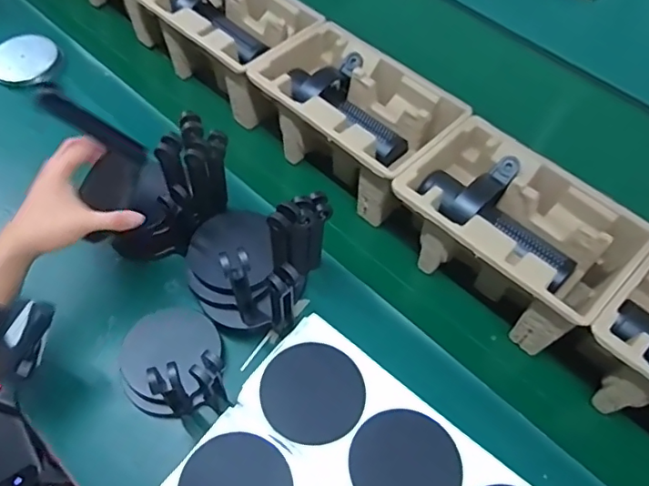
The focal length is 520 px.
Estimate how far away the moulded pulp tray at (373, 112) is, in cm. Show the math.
Endpoints: (269, 52), (410, 162)
True size ≈ 21.6 cm
Size in pixels = √((410 − 269)² + (162 − 52)²) = 179 px
Depth = focal length × true size / size in pixels = 520 × 21.6 / 179 = 62.7 cm
